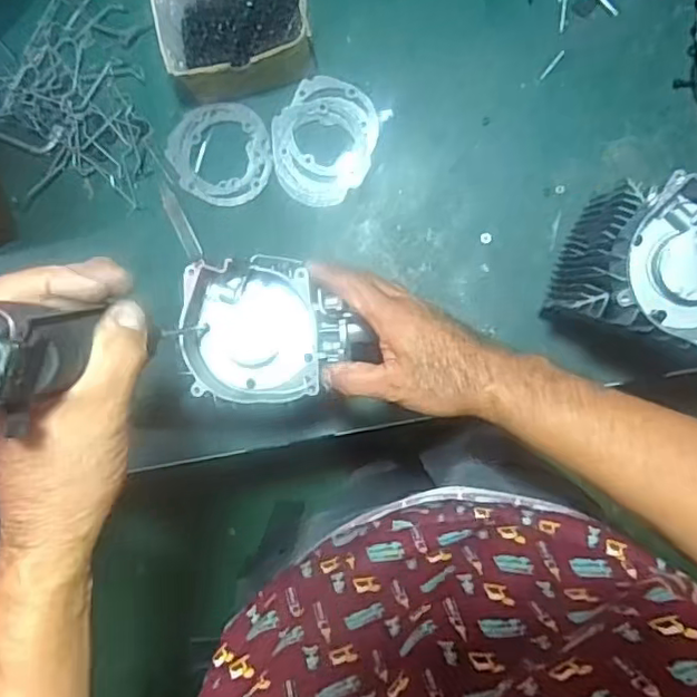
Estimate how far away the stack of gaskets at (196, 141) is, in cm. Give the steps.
Edges: (165, 156), (272, 157)
True size ≈ 11.9 cm
Size in pixels = √((272 − 165)² + (157 − 156)²) = 107 px
Focal length ≈ 650 px
Distance = focal length × true size / size in pixels = 650 × 11.9 / 107 = 72.3 cm
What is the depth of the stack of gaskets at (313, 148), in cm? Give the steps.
Edges: (323, 75), (323, 209)
True size ≈ 14.4 cm
Size in pixels = 209 − 75 = 134 px
Distance = focal length × true size / size in pixels = 650 × 14.4 / 134 = 69.9 cm
